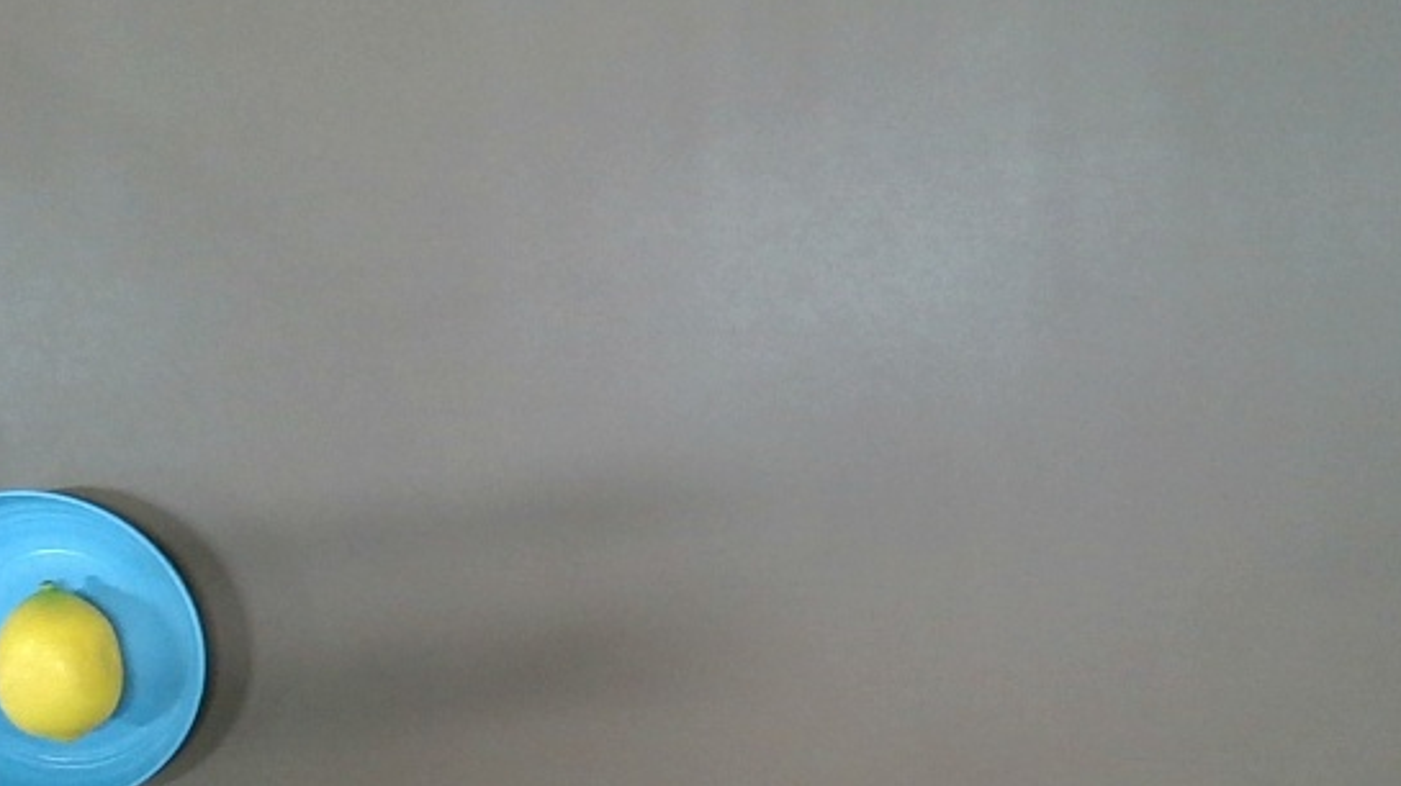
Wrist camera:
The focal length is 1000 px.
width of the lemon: 7.7 centimetres
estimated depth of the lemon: 55.1 centimetres
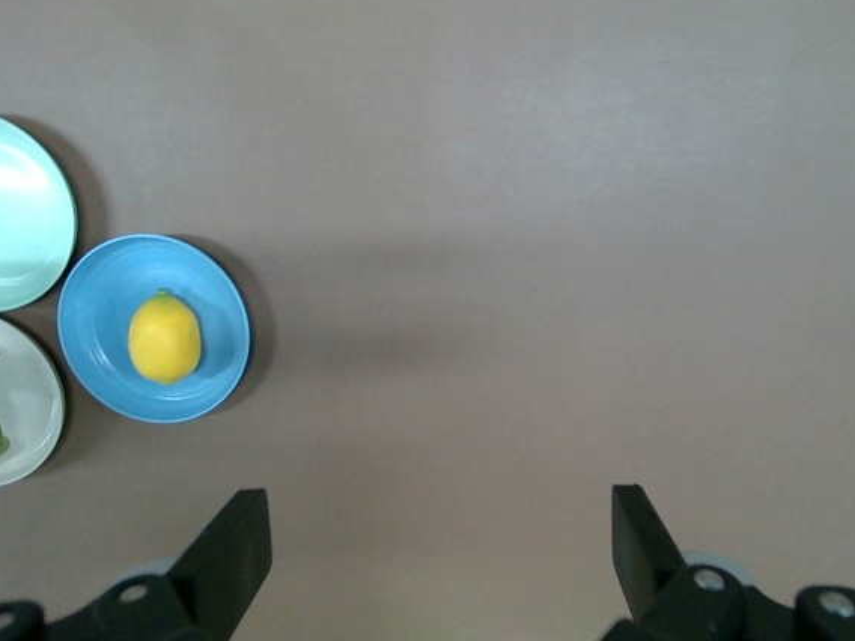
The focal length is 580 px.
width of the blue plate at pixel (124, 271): 19.4 centimetres
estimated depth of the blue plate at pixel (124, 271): 58.6 centimetres
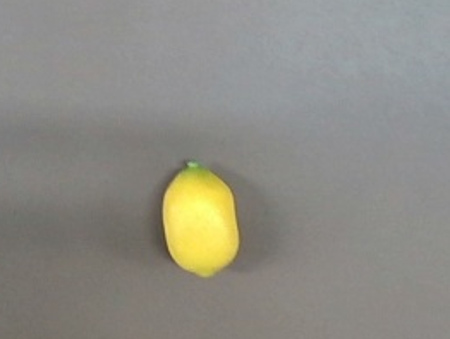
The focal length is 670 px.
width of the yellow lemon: 5.8 centimetres
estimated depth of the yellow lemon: 51.4 centimetres
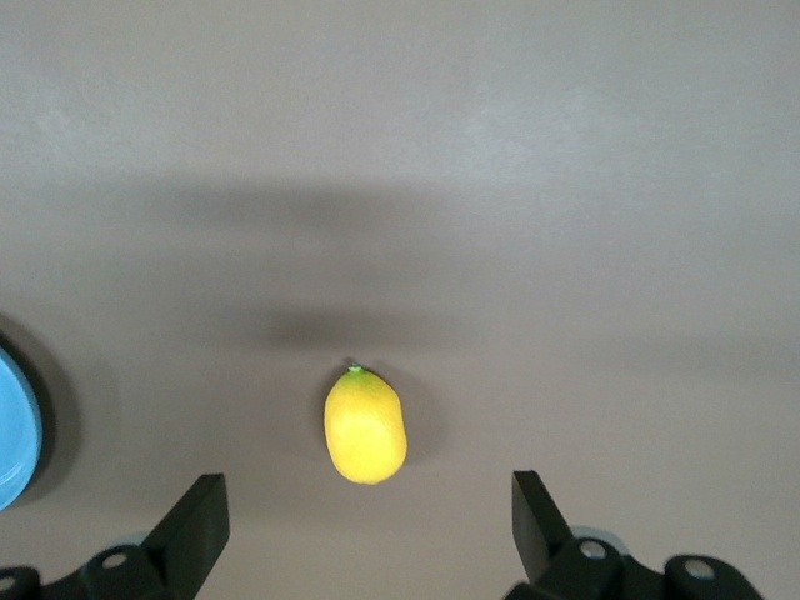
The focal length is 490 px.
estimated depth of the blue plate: 39.2 centimetres
